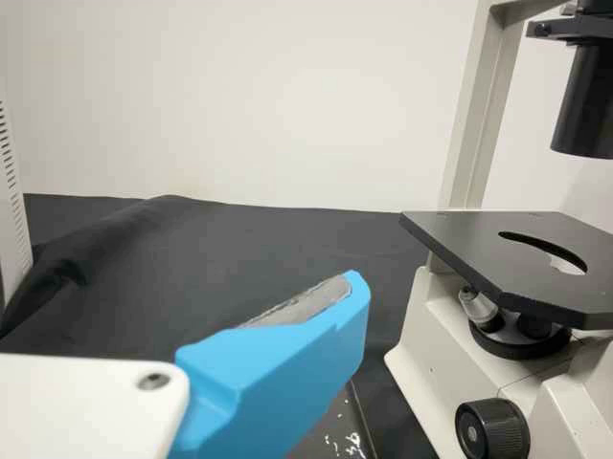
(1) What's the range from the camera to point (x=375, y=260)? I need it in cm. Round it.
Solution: 89
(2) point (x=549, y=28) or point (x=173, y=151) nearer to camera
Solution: point (x=549, y=28)
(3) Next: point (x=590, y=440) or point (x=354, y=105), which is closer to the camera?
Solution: point (x=590, y=440)
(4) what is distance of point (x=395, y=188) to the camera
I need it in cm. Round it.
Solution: 122
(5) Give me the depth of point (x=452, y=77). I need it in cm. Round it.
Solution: 111
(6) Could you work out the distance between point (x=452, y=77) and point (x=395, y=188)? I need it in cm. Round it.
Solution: 33
